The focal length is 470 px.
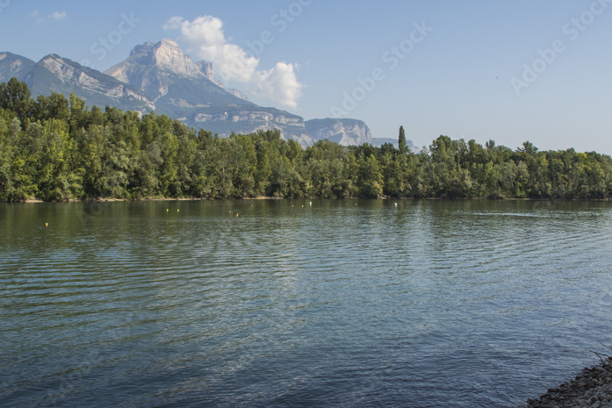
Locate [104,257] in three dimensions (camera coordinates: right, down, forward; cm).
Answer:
(-1667, 447, 3911)

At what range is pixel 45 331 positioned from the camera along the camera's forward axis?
66.3 feet

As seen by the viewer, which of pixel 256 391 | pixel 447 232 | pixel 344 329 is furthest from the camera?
pixel 447 232

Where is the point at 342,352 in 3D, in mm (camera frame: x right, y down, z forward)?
(1402, 5749, 17906)

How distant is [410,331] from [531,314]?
293 inches

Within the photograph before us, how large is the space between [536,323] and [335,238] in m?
35.0

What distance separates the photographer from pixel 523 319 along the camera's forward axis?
73.6ft

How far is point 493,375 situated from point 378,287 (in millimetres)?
13956

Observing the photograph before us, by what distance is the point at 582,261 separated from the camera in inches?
1582

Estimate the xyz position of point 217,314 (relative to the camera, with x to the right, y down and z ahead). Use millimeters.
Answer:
(-4393, 5527, 23284)

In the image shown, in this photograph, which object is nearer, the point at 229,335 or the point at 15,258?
the point at 229,335

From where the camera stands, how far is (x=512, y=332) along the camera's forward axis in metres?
20.3

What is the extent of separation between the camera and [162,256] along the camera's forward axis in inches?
1586

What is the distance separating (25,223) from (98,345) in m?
55.5

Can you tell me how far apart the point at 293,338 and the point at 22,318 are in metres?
12.9

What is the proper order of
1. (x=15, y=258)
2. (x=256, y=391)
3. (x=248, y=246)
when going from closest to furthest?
1. (x=256, y=391)
2. (x=15, y=258)
3. (x=248, y=246)

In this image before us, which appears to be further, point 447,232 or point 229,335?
point 447,232

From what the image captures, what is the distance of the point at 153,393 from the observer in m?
14.4

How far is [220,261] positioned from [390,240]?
23.1 meters

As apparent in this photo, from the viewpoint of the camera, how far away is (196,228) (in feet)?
212

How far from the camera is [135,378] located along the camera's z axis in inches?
610

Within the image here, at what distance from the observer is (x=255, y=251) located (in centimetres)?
4470

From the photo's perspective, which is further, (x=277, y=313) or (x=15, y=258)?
(x=15, y=258)
